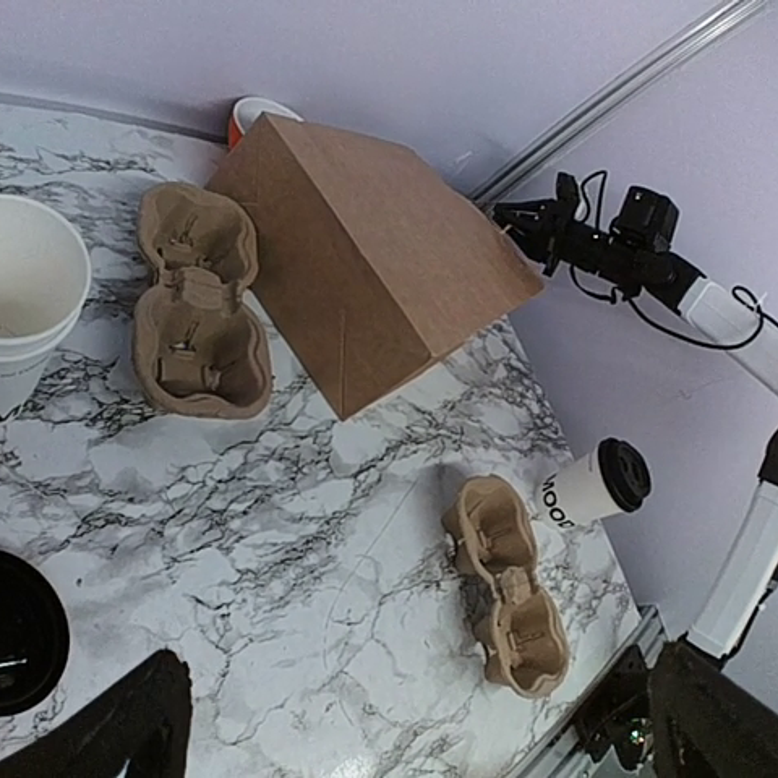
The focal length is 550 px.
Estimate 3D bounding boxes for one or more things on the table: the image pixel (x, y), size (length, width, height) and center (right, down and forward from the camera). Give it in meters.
cardboard cup holder: [200, 350]; [0.209, 0.101, 0.048]; [-0.155, -0.066, 0.401] m

